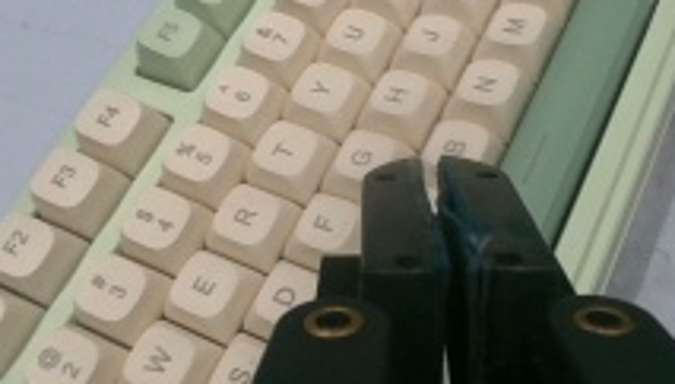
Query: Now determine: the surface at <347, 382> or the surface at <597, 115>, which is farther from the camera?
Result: Of the surface at <347, 382> and the surface at <597, 115>, the one farther from the camera is the surface at <597, 115>.
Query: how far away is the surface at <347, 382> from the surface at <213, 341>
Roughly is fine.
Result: From the surface at <213, 341> to the surface at <347, 382> it is 9 centimeters.
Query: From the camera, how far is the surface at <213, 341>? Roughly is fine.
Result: The depth of the surface at <213, 341> is 15 centimeters.
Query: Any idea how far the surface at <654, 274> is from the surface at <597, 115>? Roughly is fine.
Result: The distance from the surface at <654, 274> to the surface at <597, 115> is 4 centimeters.
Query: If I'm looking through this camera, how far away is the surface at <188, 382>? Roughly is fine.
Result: Seen from the camera, the surface at <188, 382> lies at a depth of 14 centimeters.
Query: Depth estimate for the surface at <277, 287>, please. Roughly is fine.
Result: Looking through the camera, the surface at <277, 287> is about 15 centimeters away.
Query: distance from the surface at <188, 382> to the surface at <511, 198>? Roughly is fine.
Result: A straight line from the surface at <188, 382> to the surface at <511, 198> would be 8 centimeters long.
